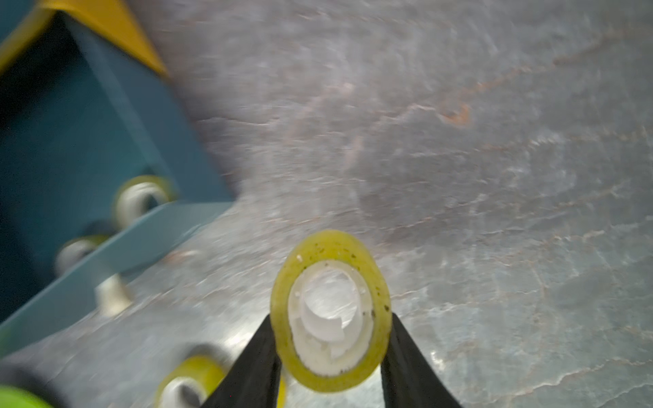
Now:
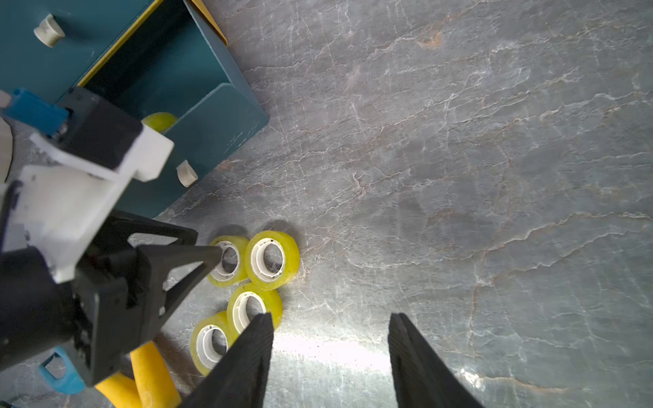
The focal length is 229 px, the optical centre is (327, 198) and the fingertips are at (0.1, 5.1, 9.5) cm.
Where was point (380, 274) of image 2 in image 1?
out of view
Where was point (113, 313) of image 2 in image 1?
out of view
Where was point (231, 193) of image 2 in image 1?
[187, 298]
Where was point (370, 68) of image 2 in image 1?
[376, 144]
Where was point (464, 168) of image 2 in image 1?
[492, 293]
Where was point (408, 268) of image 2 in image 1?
out of view
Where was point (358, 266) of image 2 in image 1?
[361, 405]
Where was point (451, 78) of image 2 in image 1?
[480, 172]
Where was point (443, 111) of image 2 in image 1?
[468, 215]
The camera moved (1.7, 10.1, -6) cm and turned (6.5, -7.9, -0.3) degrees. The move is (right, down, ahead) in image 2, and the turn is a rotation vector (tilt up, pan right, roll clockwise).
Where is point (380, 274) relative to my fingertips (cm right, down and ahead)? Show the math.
In image 1: out of view, so can't triangulate
Depth by eye ≈ 19.6 cm
Right of the camera ≈ 4.5 cm
Down from the camera ≈ 6.1 cm
Offset = (right, down, depth) - fingertips = (4.5, 6.1, 19.6) - (0.1, 5.1, 9.5) = (4.4, 1.0, 10.1) cm
Is that point where the fingertips would close? no
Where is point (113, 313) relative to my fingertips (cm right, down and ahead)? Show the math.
In image 1: out of view, so can't triangulate
Depth by eye ≈ 12.4 cm
Right of the camera ≈ -11.6 cm
Down from the camera ≈ 5.8 cm
Offset = (right, down, depth) - fingertips = (-11.6, 5.8, 12.4) - (0.1, 5.1, 9.5) = (-11.7, 0.7, 2.9) cm
Is that point where the fingertips would close? no
